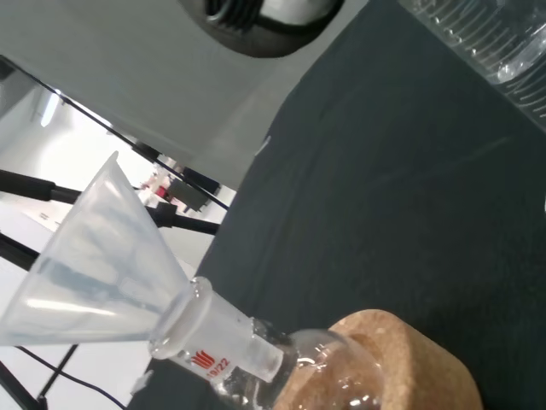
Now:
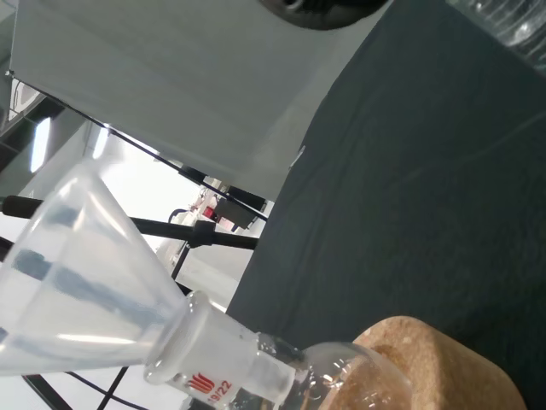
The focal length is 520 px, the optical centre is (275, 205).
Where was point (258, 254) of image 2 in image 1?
[219, 239]
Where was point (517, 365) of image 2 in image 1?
[472, 357]
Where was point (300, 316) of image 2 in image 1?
[265, 303]
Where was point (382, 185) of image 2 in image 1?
[351, 185]
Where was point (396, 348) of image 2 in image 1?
[370, 337]
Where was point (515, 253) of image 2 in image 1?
[475, 259]
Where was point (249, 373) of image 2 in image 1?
[244, 353]
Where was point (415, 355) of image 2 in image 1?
[388, 344]
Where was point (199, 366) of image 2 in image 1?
[202, 345]
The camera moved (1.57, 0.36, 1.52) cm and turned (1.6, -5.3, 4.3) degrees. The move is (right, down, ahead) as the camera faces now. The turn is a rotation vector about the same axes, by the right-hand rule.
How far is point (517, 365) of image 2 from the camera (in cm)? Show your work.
Match in image 1: (472, 357)
Lens distortion: small
Corrected for the turn = (472, 357) rotated by (-1.6, 5.3, -4.3) degrees = (543, 362)
Shift in x = 543 − 517 = 26 px
Pixels from centre = 543 − 275 = 268 px
Depth = (focal length × move right − pixels from centre × move ahead) ÷ shift = (520 × 1.57 − 268 × 1.52) ÷ 26 = (816.4 − 407.36) ÷ 26 = 409.04 ÷ 26 = 15.7 cm
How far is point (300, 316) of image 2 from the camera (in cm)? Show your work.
Match in image 1: (265, 303)
Lens distortion: small
Corrected for the turn = (265, 303) rotated by (-1.6, 5.3, -4.3) degrees = (321, 317)
Shift in x = 321 − 300 = 21 px
Pixels from centre = 321 − 275 = 46 px
Depth = (focal length × move right − pixels from centre × move ahead) ÷ shift = (520 × 1.57 − 46 × 1.52) ÷ 21 = (816.4 − 69.92) ÷ 21 = 746.48 ÷ 21 = 35.5 cm
